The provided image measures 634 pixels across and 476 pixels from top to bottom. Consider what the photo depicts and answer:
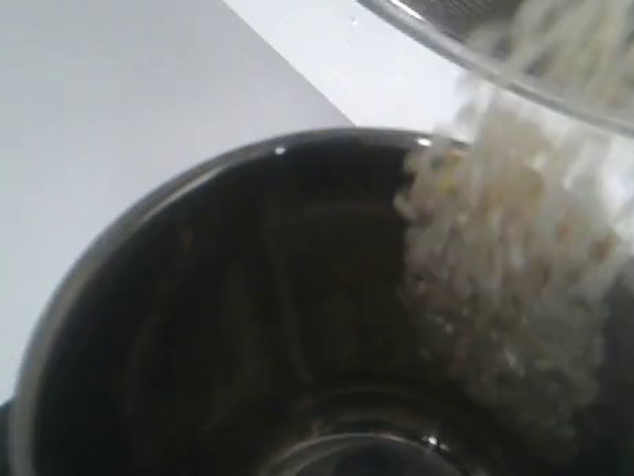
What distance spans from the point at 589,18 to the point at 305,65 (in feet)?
1.09

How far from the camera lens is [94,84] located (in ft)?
2.83

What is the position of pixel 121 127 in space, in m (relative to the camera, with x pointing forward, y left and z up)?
(0.869, 0.248, 0.141)

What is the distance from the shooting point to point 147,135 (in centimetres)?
87.4

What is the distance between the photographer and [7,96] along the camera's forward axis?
2.770 feet

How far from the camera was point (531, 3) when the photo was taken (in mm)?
136

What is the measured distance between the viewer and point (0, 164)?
2.780ft

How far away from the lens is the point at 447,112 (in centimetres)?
33.0

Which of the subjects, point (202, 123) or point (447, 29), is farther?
point (202, 123)

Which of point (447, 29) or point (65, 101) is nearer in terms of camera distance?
point (447, 29)

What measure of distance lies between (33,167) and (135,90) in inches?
6.09

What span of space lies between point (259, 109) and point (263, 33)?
1.426 ft

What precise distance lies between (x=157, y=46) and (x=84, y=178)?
0.19 meters

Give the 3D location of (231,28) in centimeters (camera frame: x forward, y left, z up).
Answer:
(88.9, 11.3, 27.9)

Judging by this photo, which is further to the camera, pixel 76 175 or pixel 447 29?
pixel 76 175

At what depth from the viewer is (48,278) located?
2.823ft

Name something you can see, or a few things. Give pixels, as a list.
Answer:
- grains (517, 285)
- steel cup (213, 325)

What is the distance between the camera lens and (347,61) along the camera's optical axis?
0.38 m
